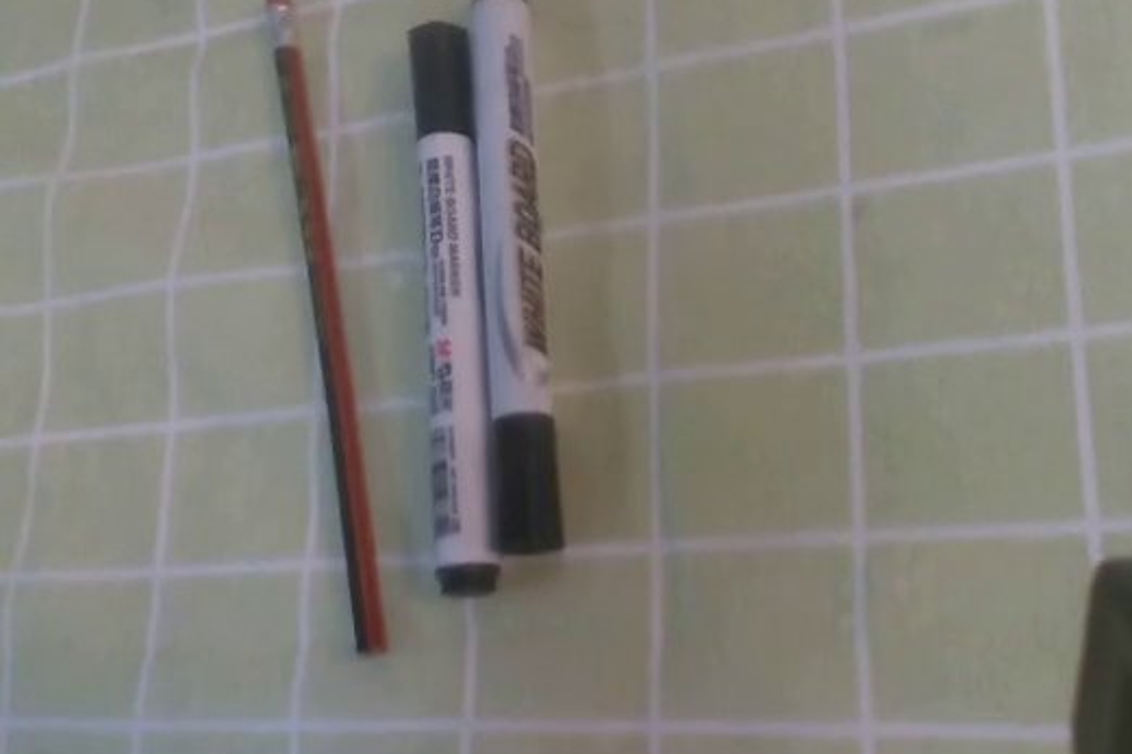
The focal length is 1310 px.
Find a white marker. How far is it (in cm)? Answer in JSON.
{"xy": [466, 561], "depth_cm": 30.1}
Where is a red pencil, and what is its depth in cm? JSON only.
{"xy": [355, 511], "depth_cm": 33.0}
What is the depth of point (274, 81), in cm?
37.5
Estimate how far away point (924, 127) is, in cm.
29.9
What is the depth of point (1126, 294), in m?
0.274
